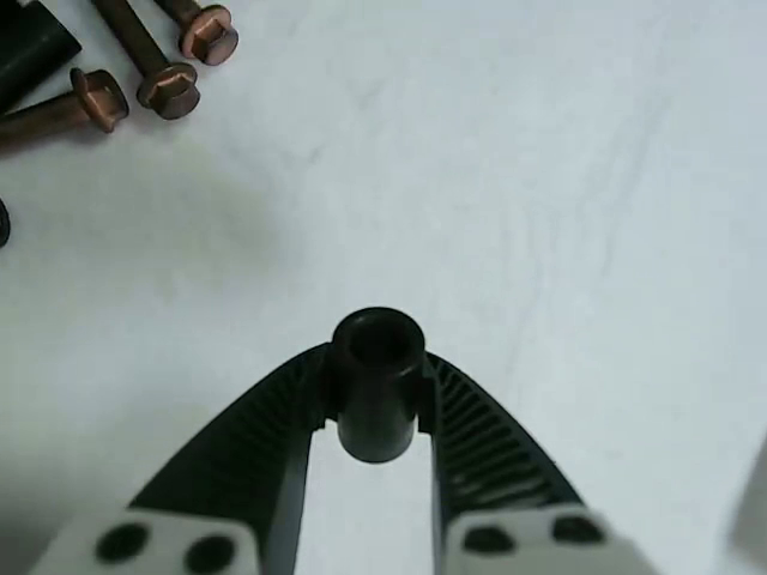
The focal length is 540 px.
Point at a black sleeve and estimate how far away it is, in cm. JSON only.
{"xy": [378, 413], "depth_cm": 11.9}
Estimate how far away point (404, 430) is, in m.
0.126
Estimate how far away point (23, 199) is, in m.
0.176
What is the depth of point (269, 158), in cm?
19.1
